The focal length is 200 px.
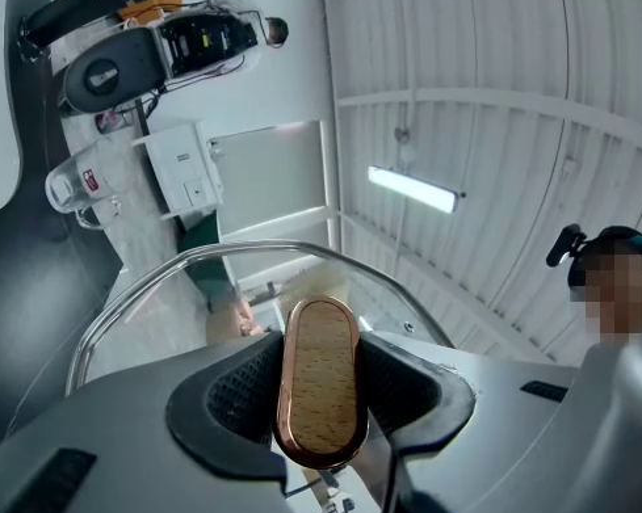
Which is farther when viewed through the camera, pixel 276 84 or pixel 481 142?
pixel 276 84

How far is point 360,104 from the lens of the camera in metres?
2.142

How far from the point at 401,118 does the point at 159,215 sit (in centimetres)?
308.0

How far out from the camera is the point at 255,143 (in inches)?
100.34

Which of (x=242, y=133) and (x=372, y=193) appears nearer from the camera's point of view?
(x=242, y=133)

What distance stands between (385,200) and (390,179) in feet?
2.458

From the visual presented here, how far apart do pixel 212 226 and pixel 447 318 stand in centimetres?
327.5

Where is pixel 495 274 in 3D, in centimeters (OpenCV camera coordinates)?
(169.6, 21.8, 158.9)

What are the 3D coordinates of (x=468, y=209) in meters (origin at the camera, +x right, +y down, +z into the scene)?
(1.435, -0.431, 1.648)

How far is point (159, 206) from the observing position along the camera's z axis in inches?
78.36

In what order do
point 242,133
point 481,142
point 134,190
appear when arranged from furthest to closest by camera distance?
point 242,133 > point 134,190 > point 481,142

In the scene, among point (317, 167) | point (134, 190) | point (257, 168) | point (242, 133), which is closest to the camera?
point (134, 190)

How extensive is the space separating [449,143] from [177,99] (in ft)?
10.363

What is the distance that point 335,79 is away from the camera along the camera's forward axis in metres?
2.232

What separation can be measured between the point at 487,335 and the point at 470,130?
2.129 meters

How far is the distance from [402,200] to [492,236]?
1165 millimetres

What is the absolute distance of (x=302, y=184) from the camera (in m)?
3.274

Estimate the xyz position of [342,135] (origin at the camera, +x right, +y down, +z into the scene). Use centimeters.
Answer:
(33.7, -188.2, 275.8)

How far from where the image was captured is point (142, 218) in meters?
1.550

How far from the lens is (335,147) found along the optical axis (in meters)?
3.107

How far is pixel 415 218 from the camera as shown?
2.338m

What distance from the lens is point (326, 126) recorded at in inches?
110.98

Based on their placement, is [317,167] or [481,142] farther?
[317,167]
